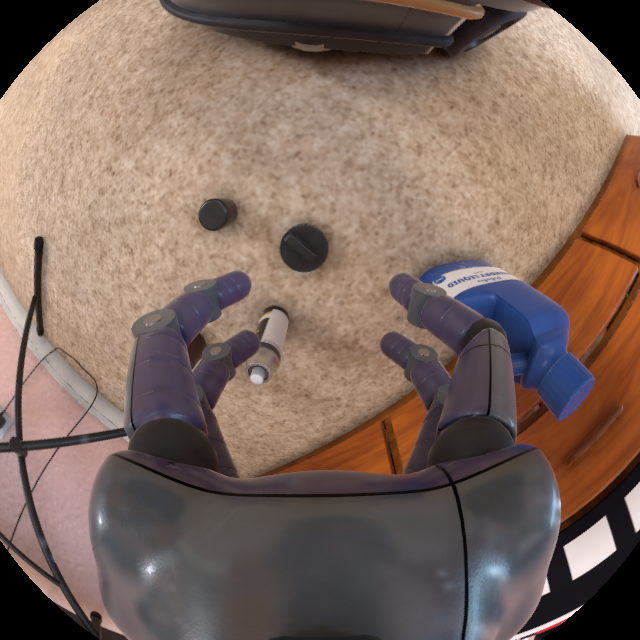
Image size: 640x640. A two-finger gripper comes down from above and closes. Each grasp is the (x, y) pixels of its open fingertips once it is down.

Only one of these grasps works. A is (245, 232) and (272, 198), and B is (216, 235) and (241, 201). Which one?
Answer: B

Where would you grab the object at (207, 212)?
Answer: [[218, 191], [224, 234]]

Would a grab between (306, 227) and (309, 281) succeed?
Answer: No

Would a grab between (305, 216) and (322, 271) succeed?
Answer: Yes

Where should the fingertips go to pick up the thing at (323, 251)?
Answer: [[275, 238], [334, 255]]

